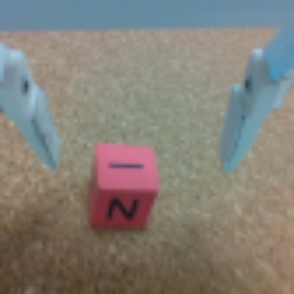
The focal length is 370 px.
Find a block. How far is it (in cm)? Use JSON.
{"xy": [124, 183], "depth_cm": 19.9}
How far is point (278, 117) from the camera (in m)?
0.340
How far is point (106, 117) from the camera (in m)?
0.286
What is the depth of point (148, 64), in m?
0.351
